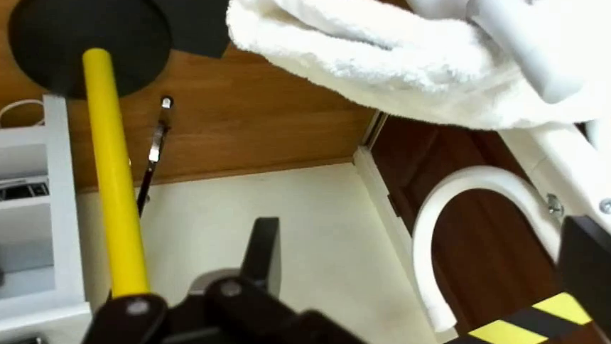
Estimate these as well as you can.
> Taking the bare hook at [424, 237] as the reference, how far behind it is pixel [63, 327] in depth? (Unit: metres) Round it. Reply in plain English.
Just about 0.7 meters.
> Find the distance between pixel [340, 151] and the camera. (Unit: metres) Round it. Reply in plain English.
Pixel [340, 151] sits about 2.2 meters away.
> How far into the scene is pixel [285, 160], counting from the camera? (Unit: metres) Round it. Reply in plain English.
2.1 meters.
